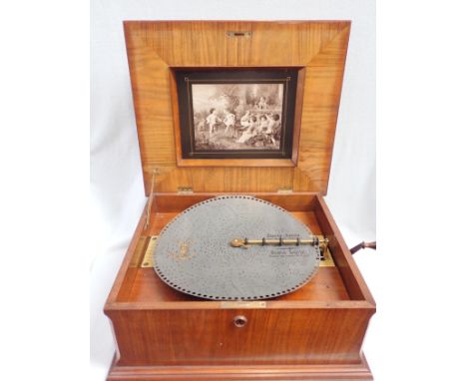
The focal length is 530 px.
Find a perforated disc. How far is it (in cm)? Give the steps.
Pixel: (228, 265)
Endpoints: (156, 249), (317, 253)
Span in pixels = √((317 - 156)² + (253 - 249)²) = 161 px
Real span ≈ 37.2 cm
Distance = focal length · real span / span in pixels = 530 · 37.2 / 161 = 122.5 cm
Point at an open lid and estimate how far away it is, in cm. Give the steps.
Pixel: (228, 55)
Endpoints: (134, 97), (339, 99)
Span in pixels = √((339 - 134)² + (99 - 97)²) = 205 px
Real span ≈ 50.2 cm
Distance = focal length · real span / span in pixels = 530 · 50.2 / 205 = 129.8 cm
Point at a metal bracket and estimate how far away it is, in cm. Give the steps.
Pixel: (151, 196)
Endpoints: (145, 229), (156, 168)
Span in pixels = √((156 - 145)² + (229 - 168)²) = 62 px
Real span ≈ 16.6 cm
Distance = focal length · real span / span in pixels = 530 · 16.6 / 62 = 141.9 cm
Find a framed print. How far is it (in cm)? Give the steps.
Pixel: (237, 116)
Endpoints: (176, 117), (299, 113)
Span in pixels = √((299 - 176)² + (117 - 113)²) = 123 px
Real span ≈ 32.0 cm
Distance = focal length · real span / span in pixels = 530 · 32.0 / 123 = 137.9 cm
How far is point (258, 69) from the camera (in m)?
1.295
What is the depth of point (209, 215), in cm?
132.4
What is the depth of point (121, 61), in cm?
146.1
